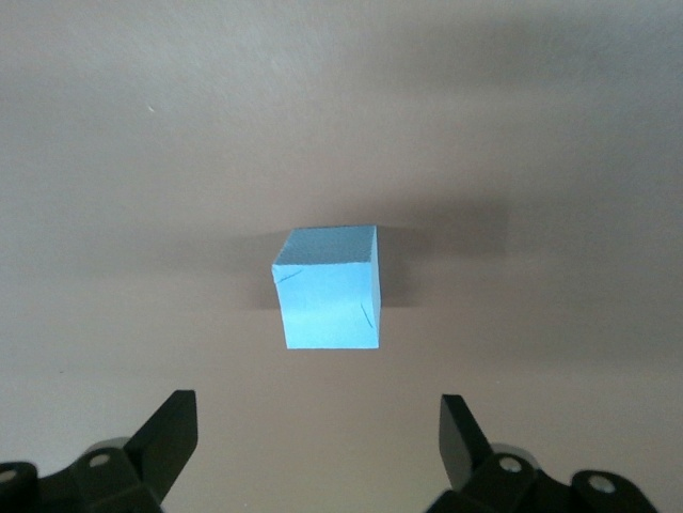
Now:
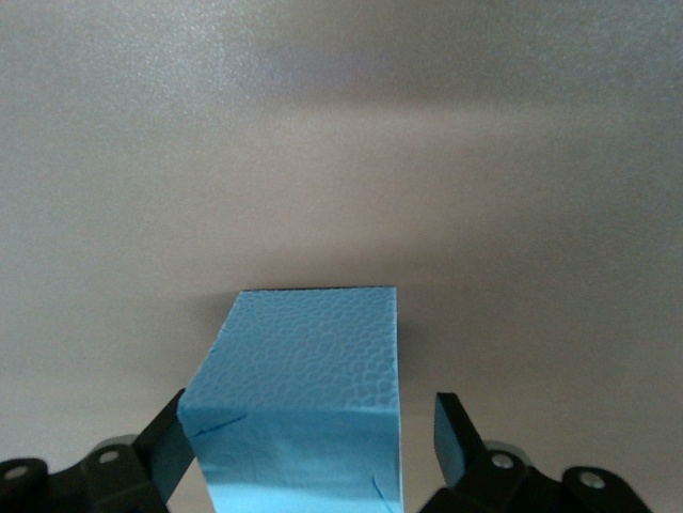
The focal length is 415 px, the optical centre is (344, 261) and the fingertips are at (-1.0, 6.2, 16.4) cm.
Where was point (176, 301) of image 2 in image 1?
[254, 236]
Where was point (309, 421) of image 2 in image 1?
[331, 273]
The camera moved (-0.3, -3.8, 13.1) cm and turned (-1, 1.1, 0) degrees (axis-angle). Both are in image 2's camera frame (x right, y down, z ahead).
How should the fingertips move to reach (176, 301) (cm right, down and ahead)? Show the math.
In image 1: (254, 236)
Lens distortion: small
With the camera's turn undone = (254, 236) rotated by (1, -1.1, 0) degrees = (246, 229)
Parallax in y = 229 - 301 = -72 px
Pixels from centre = 229 - 261 = -32 px
Depth = (focal length * move down - pixels from centre * move ahead) / parallax = (415 * (-3.8) - (-32) * 13.1) / (-72) = (-1577 - (-419.2)) / (-72) = -1157.8 / (-72) = 16.1 cm
Right of the camera = (x - centre x) * depth / focal length = (176 - 344) * 16.1 / 415 = -6.5 cm
Down from the camera = (y - centre y) * depth / focal length = (301 - 261) * 16.1 / 415 = 1.6 cm
Offset = (right, down, depth) - fingertips = (-6.5, 1.6, 16.1) - (-1.0, 6.2, 16.4) = (-5.5, -4.6, -0.3) cm
Between the fingers? no
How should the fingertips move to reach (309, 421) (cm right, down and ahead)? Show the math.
In image 1: (331, 273)
Lens distortion: small
With the camera's turn undone = (331, 273) rotated by (1, -1.1, 0) degrees = (323, 266)
Parallax in y = 266 - 421 = -155 px
Pixels from centre = 266 - 261 = 5 px
Depth = (focal length * move down - pixels from centre * move ahead) / parallax = (415 * (-3.8) - 5 * 13.1) / (-155) = (-1577 - 65.5) / (-155) = -1642.5 / (-155) = 10.6 cm
Right of the camera = (x - centre x) * depth / focal length = (309 - 344) * 10.6 / 415 = -0.9 cm
Down from the camera = (y - centre y) * depth / focal length = (421 - 261) * 10.6 / 415 = 4.1 cm
Offset = (right, down, depth) - fingertips = (-0.9, 4.1, 10.6) - (-1.0, 6.2, 16.4) = (0.1, -2.1, -5.8) cm
Between the fingers? no
